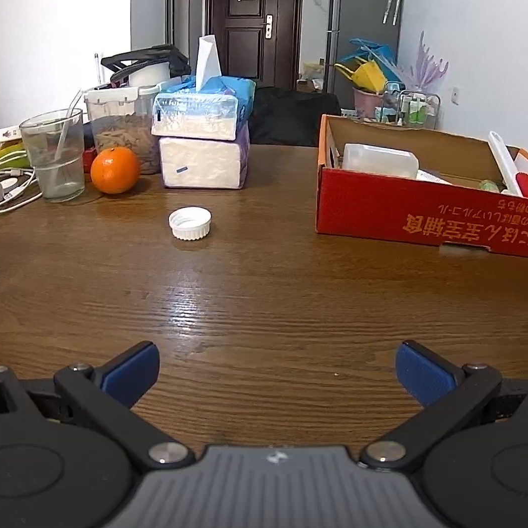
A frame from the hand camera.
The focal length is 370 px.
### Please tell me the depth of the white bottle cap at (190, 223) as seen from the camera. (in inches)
13.9

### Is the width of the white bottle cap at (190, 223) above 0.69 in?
Yes

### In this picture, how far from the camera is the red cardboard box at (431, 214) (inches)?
13.3

